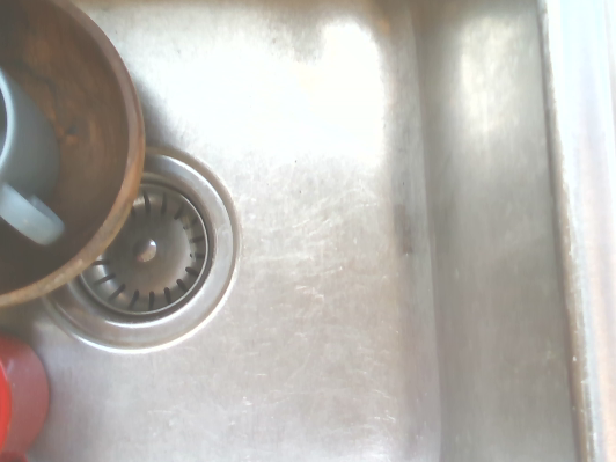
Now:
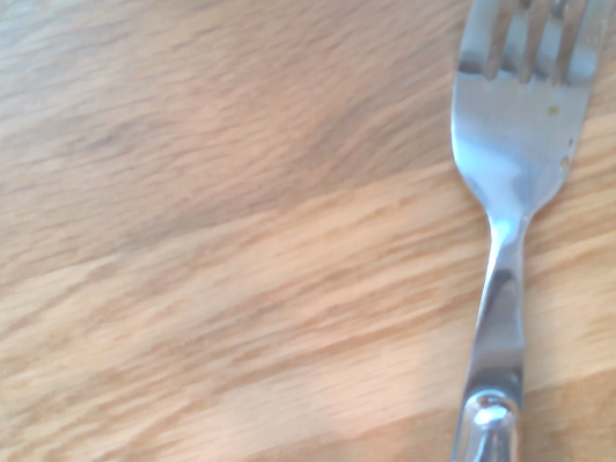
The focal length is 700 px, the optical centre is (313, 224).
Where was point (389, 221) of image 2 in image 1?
out of view
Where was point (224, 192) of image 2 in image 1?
out of view
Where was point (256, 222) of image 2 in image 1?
out of view
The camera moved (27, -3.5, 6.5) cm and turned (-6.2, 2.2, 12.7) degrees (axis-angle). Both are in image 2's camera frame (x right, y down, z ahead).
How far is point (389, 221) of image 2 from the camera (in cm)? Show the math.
Match in image 1: out of view, so can't triangulate
Estimated depth ≈ 16.7 cm
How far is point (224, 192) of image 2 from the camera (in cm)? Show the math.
Match in image 1: out of view, so can't triangulate
Estimated depth ≈ 16.7 cm
